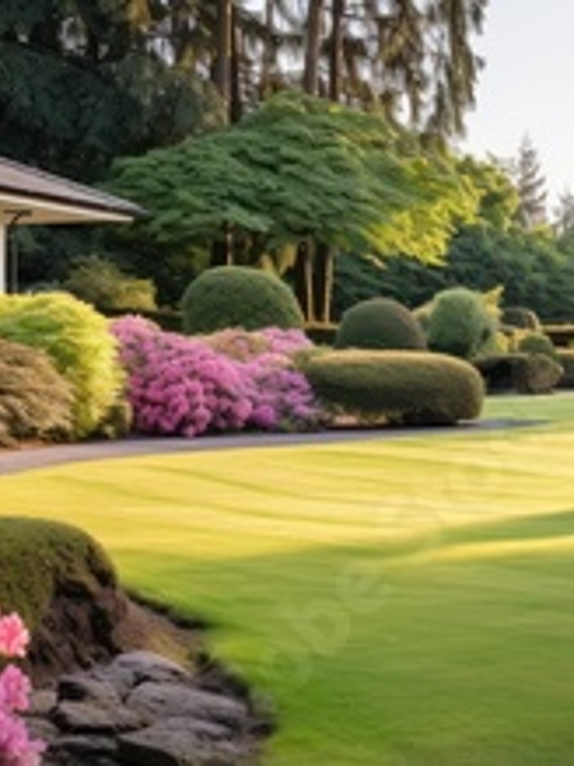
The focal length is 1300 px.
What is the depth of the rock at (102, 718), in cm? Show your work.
Endpoints: (51, 715), (142, 720)
Physical span ≈ 30.9 cm
Apparent span = √((142 − 51)² + (720 − 715)²) = 91 px
Distance = focal length × physical span / apparent span = 1300 × 30.9 / 91 = 441.4 cm
